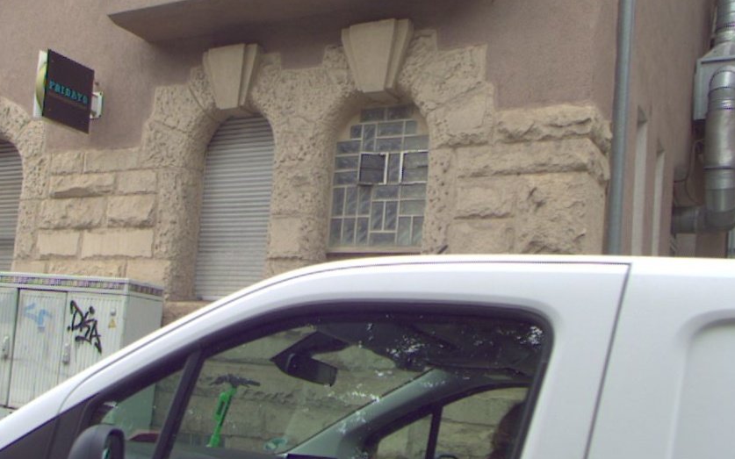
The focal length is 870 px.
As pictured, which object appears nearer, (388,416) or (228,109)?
(388,416)

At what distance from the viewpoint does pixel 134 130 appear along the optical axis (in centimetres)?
839

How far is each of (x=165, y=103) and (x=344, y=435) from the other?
5741mm

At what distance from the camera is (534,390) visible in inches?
64.3

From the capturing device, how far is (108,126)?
28.1ft

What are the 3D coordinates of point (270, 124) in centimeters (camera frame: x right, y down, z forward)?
(-90, -92, 799)

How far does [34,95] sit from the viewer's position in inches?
362

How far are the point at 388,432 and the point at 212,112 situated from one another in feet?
17.7

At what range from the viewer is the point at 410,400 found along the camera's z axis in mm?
3050

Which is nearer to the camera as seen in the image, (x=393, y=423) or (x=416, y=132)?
(x=393, y=423)

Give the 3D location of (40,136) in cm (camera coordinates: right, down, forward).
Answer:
(-344, -94, 898)

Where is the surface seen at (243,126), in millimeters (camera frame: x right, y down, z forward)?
(-1170, -919, 8172)

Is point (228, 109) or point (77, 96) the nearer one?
point (228, 109)

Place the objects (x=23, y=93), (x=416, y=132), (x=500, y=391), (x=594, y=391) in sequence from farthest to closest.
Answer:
(x=23, y=93) → (x=416, y=132) → (x=500, y=391) → (x=594, y=391)

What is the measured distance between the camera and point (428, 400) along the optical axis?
9.96 feet

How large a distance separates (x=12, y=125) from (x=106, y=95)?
1377mm

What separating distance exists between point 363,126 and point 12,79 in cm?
436

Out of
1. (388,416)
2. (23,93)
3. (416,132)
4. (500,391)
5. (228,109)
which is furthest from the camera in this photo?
(23,93)

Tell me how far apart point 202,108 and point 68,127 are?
1.43 meters

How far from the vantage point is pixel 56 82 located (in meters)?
8.38

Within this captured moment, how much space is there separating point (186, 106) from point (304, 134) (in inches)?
53.6

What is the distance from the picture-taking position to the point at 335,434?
3.20 meters

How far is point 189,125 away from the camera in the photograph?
26.6 feet
